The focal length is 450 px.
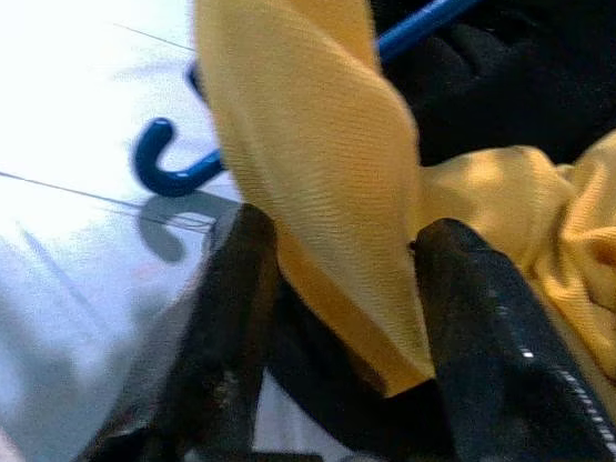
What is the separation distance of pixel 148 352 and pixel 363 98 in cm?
5.3

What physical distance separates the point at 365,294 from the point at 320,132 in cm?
3.8

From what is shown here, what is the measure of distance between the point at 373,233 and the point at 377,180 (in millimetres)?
11

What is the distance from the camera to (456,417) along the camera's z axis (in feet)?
0.251

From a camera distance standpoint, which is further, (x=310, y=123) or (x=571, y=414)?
(x=310, y=123)

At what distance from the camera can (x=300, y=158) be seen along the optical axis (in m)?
0.083

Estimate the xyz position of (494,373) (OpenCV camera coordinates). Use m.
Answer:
(0.027, 0.021, 0.064)

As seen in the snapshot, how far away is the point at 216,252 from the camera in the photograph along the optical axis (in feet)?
0.253

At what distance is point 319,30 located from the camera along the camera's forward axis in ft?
0.245

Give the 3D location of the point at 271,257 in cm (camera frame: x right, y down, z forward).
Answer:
(-0.7, 0.5, 8.4)

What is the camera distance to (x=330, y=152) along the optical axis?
0.262ft

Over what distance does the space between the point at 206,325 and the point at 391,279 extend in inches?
1.78

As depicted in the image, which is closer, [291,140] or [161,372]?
[161,372]

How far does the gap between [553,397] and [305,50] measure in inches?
2.50

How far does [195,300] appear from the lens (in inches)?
2.65

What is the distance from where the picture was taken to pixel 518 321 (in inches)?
2.52

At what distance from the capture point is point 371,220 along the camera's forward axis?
0.087 m

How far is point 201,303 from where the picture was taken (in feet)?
0.218

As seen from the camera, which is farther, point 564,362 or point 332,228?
point 332,228

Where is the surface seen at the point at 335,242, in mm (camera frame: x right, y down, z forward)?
(6, 2, 90)
